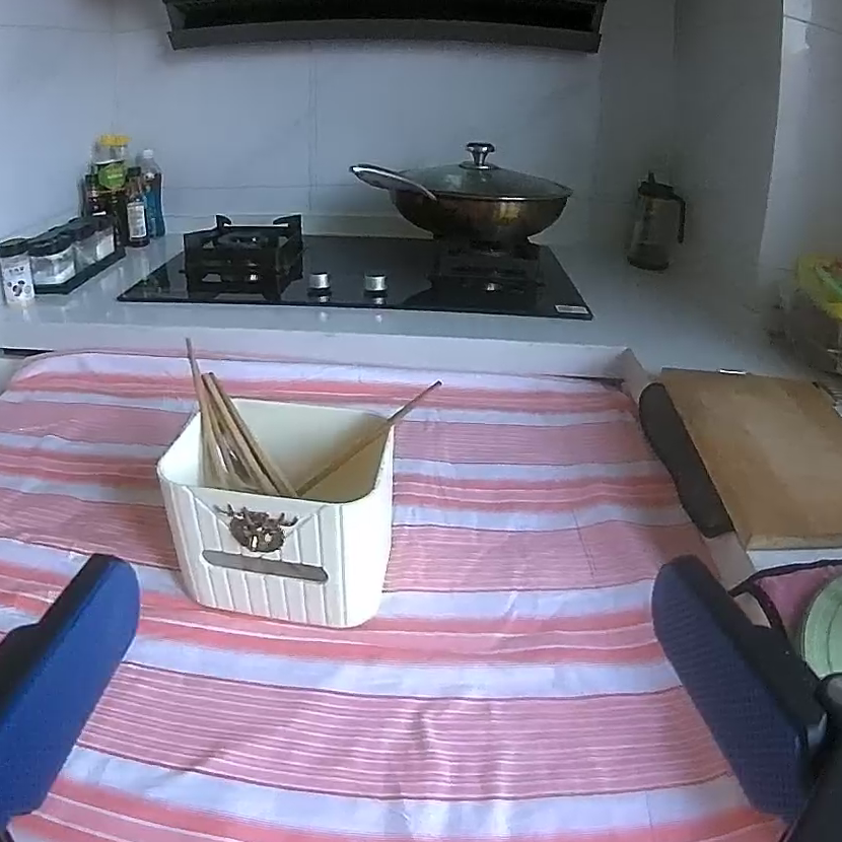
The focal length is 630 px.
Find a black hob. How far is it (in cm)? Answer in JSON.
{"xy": [231, 264], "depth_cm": 108.3}
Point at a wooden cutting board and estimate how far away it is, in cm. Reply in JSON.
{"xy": [795, 479], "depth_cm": 49.3}
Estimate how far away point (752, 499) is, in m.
0.47
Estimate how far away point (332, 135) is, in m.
1.29
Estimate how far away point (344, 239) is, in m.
1.30
